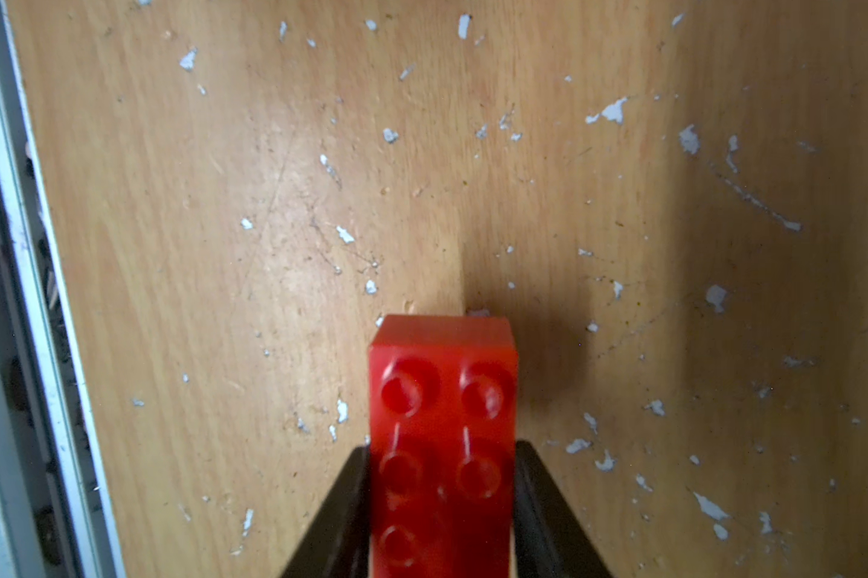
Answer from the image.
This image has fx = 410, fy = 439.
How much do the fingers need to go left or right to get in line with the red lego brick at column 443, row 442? Right 0.2 cm.
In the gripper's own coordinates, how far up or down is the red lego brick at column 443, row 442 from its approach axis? Up 1.8 cm.
